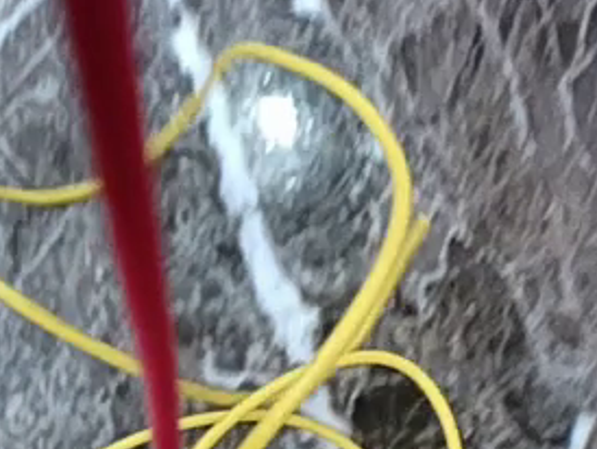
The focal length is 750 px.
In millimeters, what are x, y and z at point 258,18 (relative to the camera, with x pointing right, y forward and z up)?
(-7, 136, 38)

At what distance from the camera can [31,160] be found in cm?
12.4

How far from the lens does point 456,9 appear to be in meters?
0.141

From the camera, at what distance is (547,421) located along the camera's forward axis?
0.122m

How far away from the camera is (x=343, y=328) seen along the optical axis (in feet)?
0.400

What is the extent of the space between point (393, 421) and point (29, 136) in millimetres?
79

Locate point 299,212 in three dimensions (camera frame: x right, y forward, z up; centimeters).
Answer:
(0.0, 12.7, 0.2)

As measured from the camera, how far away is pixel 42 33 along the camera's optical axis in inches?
5.15

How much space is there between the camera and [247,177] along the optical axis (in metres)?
0.127

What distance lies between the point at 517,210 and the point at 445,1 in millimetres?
43

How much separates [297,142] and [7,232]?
2.07 inches

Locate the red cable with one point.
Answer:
(103,40)

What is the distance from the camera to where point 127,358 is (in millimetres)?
117

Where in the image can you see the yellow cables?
[340, 343]

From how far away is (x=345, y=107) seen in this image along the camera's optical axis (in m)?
0.133

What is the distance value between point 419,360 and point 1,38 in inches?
3.77
